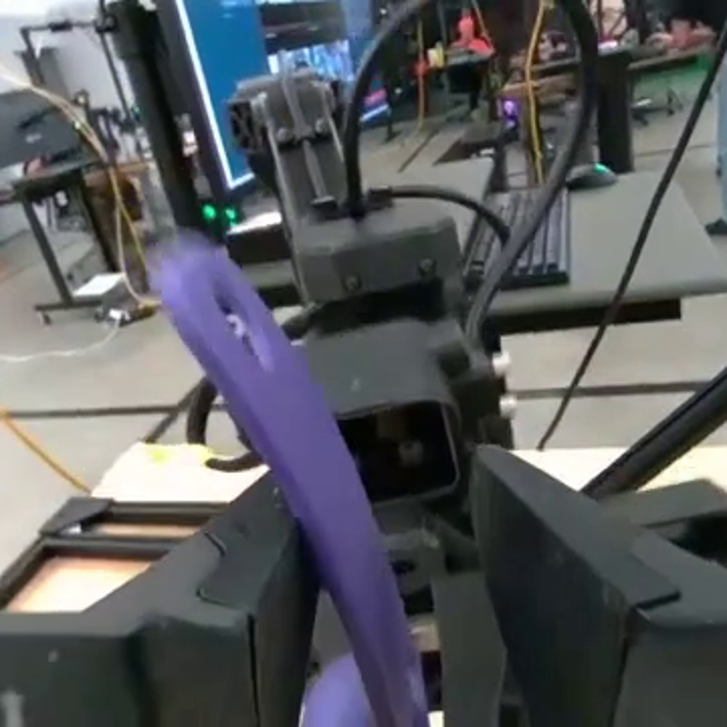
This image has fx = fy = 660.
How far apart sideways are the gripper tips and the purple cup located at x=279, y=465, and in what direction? left 1.8 cm
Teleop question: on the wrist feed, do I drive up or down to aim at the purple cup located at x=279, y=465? up
